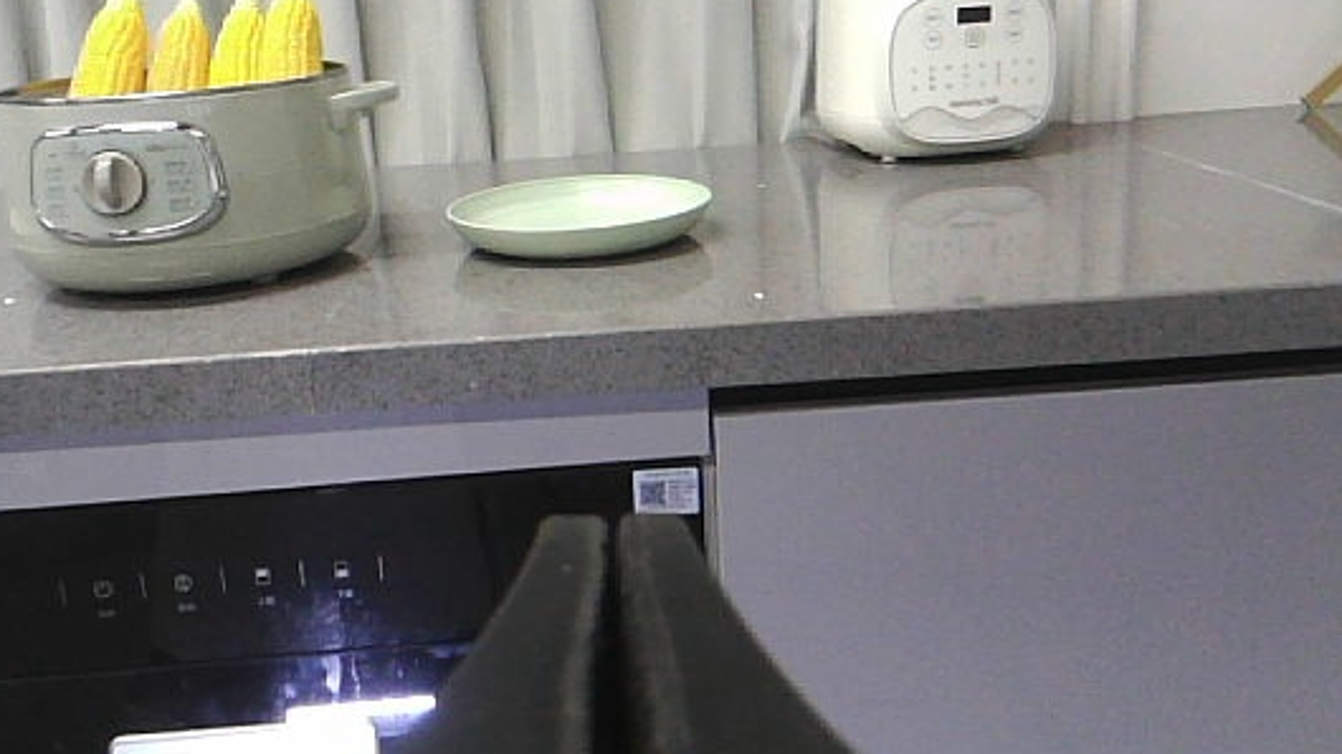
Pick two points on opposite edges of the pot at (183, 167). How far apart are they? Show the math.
Physical span ≈ 12.4 cm
Edge pixels: (179, 93), (190, 287)
Span in pixels = √((190 - 179)² + (287 - 93)²) = 194 px
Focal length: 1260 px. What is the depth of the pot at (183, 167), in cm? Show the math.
Distance from the camera = focal length · physical span / span in pixels = 1260 · 12.4 / 194 = 80.5 cm
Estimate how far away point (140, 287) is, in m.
0.818
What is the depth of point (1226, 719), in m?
0.816
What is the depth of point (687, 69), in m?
1.317
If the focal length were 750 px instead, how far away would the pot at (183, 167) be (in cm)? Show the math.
Distance from the camera = focal length · physical span / span in pixels = 750 · 12.4 / 194 = 47.9 cm
